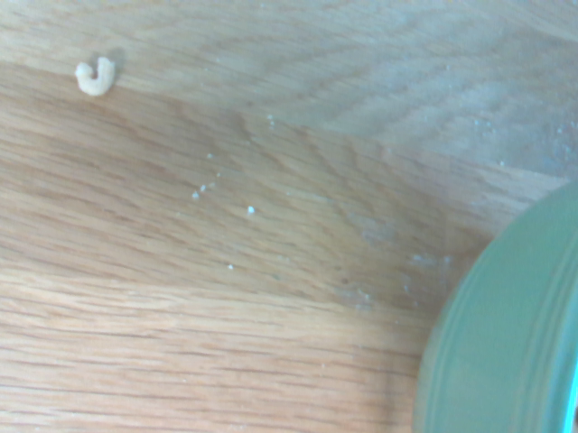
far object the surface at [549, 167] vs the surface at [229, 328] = The surface at [549, 167].
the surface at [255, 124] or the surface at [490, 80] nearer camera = The surface at [255, 124].
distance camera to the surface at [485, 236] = 16.9 cm.
